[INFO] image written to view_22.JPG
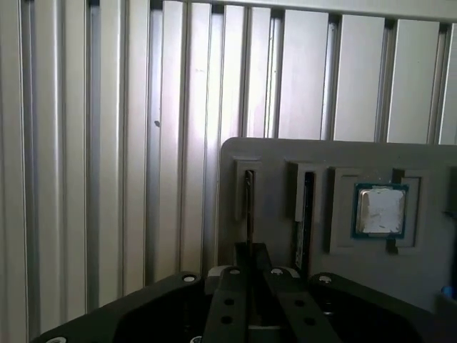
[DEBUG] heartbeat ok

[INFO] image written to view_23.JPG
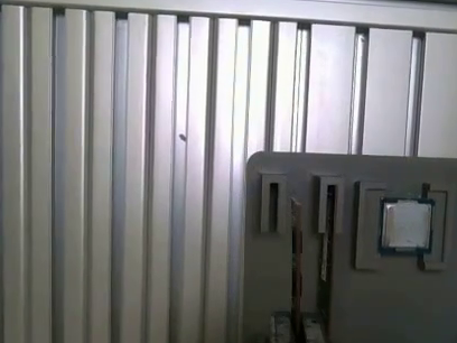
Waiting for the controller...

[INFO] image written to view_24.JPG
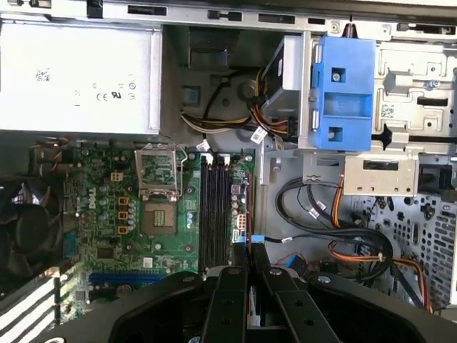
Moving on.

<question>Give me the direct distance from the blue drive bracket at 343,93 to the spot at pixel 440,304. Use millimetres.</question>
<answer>203 millimeters</answer>
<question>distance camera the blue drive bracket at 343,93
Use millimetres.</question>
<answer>About 207 millimeters.</answer>
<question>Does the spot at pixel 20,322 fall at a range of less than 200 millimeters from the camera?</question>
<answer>No.</answer>
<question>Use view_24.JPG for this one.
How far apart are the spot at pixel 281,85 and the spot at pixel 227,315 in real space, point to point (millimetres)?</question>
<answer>The distance is about 179 millimeters.</answer>
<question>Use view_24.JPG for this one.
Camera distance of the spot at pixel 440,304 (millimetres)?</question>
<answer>It's 244 millimeters away.</answer>
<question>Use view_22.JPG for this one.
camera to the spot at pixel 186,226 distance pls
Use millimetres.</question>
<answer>194 millimeters or so.</answer>
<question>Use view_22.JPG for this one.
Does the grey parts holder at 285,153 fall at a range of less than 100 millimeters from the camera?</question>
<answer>No.</answer>
